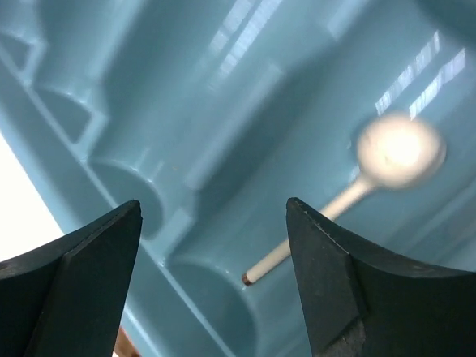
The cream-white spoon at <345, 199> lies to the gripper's right.
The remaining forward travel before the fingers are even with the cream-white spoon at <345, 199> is 4 cm.
